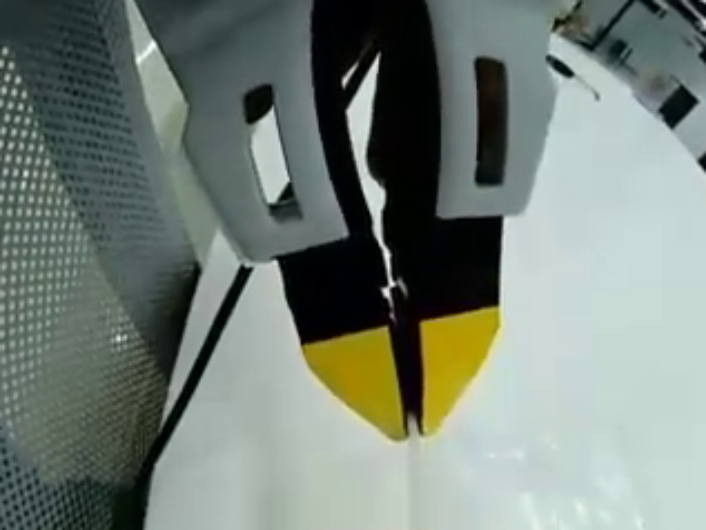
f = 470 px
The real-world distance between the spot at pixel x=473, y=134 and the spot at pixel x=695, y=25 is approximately 535.6 cm.
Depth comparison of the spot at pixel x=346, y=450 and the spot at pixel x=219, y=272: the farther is the spot at pixel x=219, y=272.
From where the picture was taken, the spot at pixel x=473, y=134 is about 9.1 cm away.
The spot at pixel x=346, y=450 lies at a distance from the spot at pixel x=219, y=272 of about 10.3 cm.
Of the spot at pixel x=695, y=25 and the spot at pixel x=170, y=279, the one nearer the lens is the spot at pixel x=170, y=279.
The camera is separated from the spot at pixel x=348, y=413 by 20.0 cm.
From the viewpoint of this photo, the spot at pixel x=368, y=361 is 12.2 cm away.
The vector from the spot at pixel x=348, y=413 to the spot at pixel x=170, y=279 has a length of 10.3 cm.
